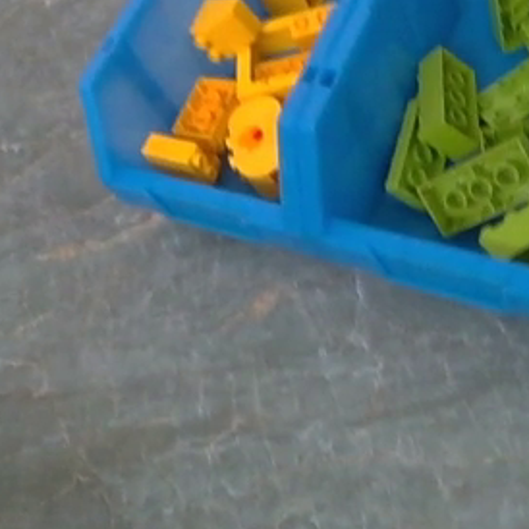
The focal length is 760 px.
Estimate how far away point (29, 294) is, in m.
0.534
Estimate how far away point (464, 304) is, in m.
0.423
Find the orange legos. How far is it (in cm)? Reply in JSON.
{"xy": [234, 82], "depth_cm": 51.7}
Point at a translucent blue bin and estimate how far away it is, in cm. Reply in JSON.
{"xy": [427, 259], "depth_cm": 38.2}
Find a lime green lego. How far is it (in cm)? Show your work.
Location: (495, 151)
Opposite edges: (469, 161), (496, 216)
Apparent size = sqrt((496 - 469)**2 + (216 - 161)**2) = 61 px
Real size ~ 3.4 cm
Distance from the camera = focal length * real size / apparent size = 760 * 3.4 / 61 = 42.4 cm
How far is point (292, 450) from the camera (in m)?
0.416
